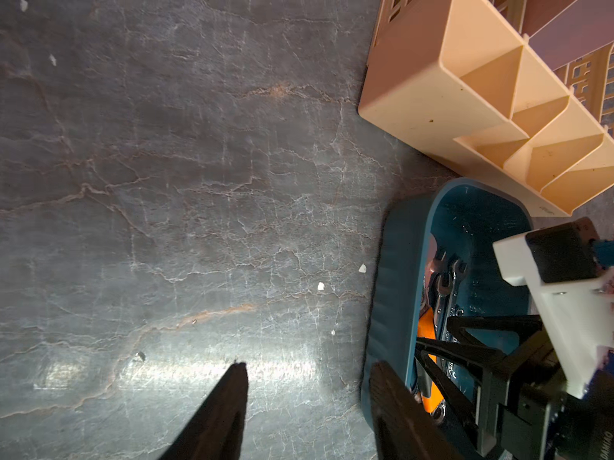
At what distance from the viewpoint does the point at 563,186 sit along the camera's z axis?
0.35 m

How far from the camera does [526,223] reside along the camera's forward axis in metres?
0.26

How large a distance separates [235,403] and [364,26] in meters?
0.30

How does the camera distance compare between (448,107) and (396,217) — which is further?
(396,217)

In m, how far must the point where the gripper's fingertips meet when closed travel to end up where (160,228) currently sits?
0.14

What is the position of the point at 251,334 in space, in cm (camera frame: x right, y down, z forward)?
(-4.4, 8.0, 21.1)

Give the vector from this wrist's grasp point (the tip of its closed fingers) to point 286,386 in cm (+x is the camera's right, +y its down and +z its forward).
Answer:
(-1.9, 7.7, 12.9)

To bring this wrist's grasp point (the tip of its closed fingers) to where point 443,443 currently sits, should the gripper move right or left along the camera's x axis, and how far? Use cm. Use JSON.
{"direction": "right", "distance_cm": 3.0}

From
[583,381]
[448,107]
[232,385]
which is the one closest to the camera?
[232,385]

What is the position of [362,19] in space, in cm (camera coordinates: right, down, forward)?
(5.4, -19.3, 25.0)

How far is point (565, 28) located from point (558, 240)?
169 millimetres

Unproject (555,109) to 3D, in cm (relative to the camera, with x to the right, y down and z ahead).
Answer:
(23.4, -10.7, 23.9)

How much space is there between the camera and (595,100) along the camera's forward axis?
280 mm

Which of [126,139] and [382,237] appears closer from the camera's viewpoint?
[126,139]

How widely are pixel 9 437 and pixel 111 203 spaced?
13.8 cm

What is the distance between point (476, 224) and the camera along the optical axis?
0.30 meters

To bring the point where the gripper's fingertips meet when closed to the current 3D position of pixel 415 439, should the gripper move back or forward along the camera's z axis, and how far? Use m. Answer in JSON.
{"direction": "back", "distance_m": 0.035}

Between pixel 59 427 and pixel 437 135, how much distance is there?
34.8 centimetres

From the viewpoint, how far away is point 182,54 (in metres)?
0.19

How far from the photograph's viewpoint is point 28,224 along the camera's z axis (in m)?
0.15

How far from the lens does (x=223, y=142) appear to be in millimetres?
199

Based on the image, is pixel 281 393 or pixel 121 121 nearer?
pixel 121 121

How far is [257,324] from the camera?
21.2cm

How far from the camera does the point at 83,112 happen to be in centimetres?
16.3

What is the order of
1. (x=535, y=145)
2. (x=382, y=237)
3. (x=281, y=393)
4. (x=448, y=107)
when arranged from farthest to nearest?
1. (x=535, y=145)
2. (x=382, y=237)
3. (x=281, y=393)
4. (x=448, y=107)

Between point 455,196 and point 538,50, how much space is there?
13.2 cm

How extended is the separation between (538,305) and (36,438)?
321 millimetres
